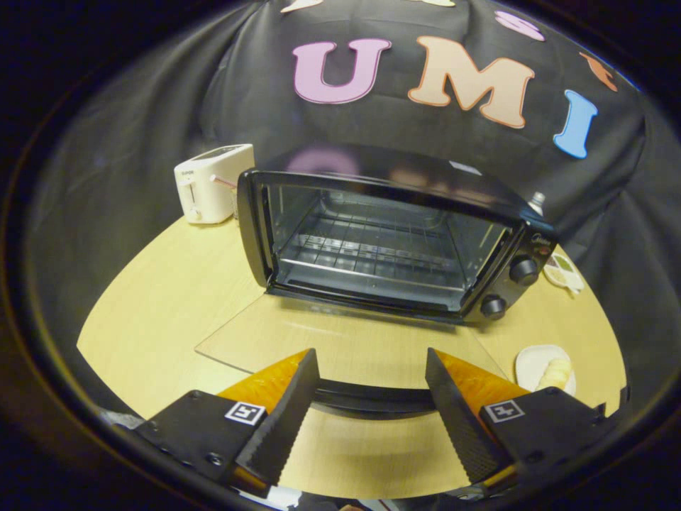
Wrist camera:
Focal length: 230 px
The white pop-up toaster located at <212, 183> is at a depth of 38.9cm.
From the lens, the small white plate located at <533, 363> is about 21.7cm away.
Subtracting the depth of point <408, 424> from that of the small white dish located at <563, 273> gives 18.2cm.
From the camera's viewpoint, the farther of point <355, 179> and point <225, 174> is point <225, 174>.
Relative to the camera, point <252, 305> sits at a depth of 31.1cm.
